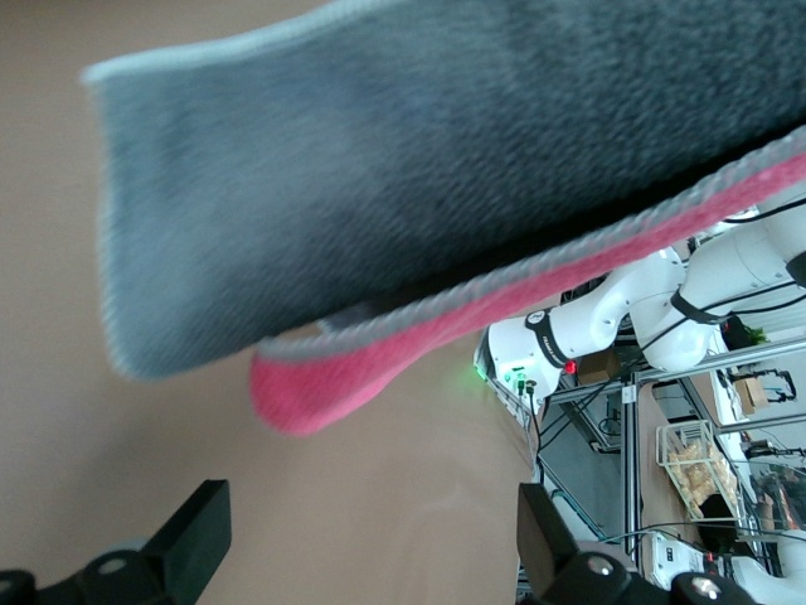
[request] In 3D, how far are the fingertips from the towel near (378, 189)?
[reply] 0.099 m from the fingertips.
